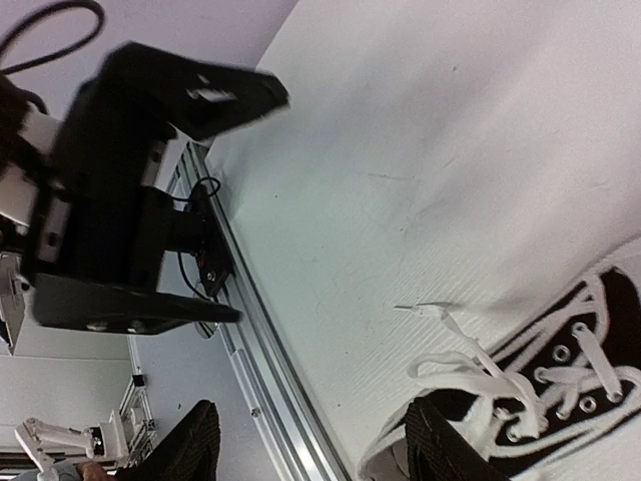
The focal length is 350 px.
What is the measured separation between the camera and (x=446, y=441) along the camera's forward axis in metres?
0.07

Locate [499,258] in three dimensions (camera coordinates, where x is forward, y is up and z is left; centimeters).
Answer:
(22.0, -1.2, -13.1)

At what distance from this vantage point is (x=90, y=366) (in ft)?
4.75

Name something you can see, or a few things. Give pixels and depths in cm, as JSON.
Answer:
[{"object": "aluminium rail", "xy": [264, 341], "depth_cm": 38.4}]

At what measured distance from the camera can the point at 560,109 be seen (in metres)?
0.19

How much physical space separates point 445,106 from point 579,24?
0.14 meters

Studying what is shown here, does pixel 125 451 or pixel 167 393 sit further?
pixel 125 451

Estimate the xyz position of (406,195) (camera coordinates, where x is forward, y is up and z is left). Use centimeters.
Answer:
(28.5, 3.9, -7.9)

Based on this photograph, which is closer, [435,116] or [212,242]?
[435,116]

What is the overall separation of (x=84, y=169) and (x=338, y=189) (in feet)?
0.84

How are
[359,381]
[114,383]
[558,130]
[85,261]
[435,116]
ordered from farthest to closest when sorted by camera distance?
[114,383], [359,381], [435,116], [558,130], [85,261]

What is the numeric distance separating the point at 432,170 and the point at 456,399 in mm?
179

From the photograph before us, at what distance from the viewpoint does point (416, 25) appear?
29.2 centimetres

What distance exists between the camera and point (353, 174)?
13.10 inches

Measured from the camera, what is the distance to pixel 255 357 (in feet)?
1.29

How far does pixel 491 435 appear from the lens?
0.14 meters

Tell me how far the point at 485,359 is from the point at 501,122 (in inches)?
6.86

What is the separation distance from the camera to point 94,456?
0.73 metres
